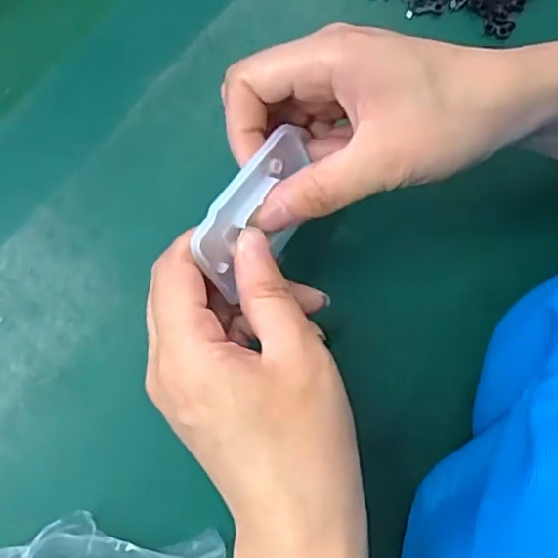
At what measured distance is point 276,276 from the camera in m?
0.23

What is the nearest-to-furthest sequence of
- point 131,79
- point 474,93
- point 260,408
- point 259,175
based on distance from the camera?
1. point 260,408
2. point 474,93
3. point 259,175
4. point 131,79

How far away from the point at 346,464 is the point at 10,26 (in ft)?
0.95

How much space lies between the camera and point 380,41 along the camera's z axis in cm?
22.0

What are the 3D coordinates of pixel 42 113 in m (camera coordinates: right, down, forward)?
(-0.129, -0.090, 0.322)

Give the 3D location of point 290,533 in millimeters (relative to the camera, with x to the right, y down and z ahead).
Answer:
(3, 78, 198)

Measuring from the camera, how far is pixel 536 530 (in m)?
0.19

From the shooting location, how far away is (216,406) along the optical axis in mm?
200

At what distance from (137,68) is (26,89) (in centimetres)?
6.2

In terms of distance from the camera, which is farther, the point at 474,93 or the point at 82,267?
the point at 82,267

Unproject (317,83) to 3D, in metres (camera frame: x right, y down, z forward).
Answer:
(0.014, -0.073, 0.227)

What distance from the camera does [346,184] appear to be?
0.760ft

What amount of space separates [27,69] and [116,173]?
8.1 centimetres

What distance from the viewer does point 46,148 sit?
0.32 m

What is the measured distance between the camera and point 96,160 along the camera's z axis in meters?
0.32

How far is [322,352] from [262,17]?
22.0 cm

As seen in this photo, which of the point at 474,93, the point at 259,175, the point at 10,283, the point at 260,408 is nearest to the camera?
the point at 260,408

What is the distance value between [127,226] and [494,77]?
0.600ft

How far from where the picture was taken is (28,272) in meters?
0.30

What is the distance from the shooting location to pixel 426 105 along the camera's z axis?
0.22m

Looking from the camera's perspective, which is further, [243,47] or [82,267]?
[243,47]

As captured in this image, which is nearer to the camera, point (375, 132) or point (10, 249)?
point (375, 132)

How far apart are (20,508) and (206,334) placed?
5.59 inches
